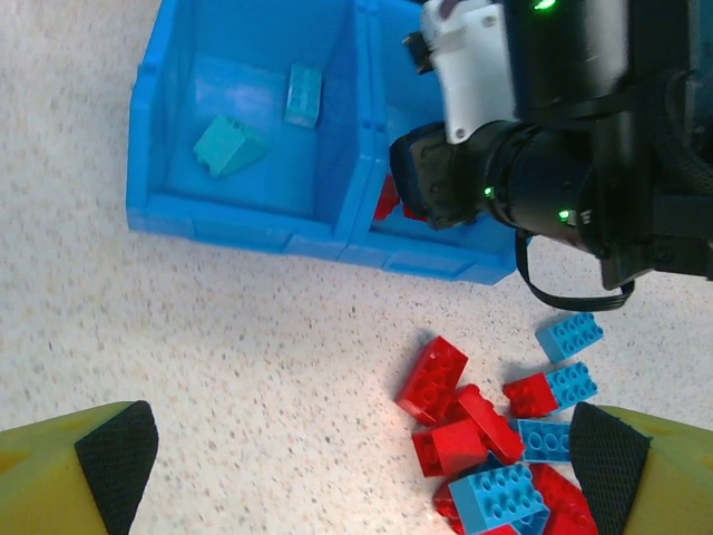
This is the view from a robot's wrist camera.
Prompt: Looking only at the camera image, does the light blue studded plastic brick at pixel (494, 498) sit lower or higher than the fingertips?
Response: lower

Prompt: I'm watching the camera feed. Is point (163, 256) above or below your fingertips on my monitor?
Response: above

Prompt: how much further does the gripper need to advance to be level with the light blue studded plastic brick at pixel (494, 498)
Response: about 113 mm

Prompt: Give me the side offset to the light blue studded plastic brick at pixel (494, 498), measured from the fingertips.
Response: 85 mm to the right

